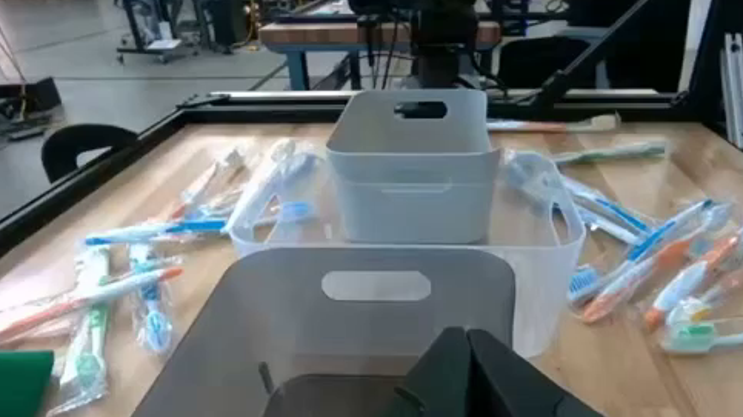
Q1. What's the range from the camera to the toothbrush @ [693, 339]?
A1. 0.316 m

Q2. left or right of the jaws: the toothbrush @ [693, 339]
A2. right

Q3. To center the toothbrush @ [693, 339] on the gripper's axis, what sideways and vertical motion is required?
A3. 0.162 m to the right, then 0.092 m down

